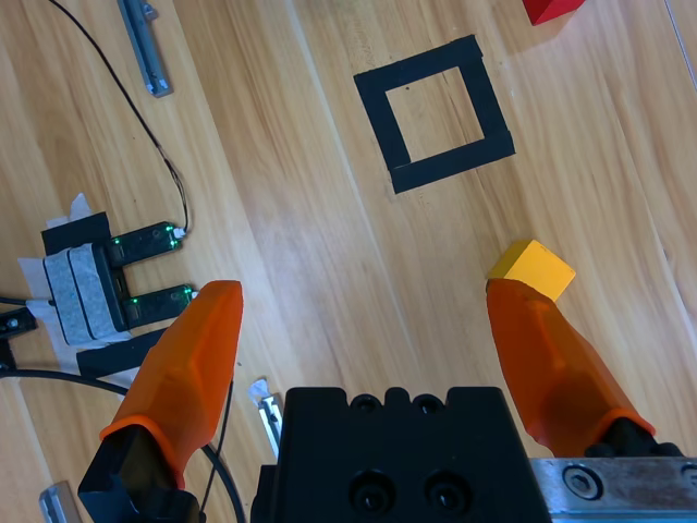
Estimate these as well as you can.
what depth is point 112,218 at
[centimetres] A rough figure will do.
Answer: Roughly 35 centimetres.
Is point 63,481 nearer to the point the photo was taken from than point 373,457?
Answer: No
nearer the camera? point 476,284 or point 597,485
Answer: Point 597,485.
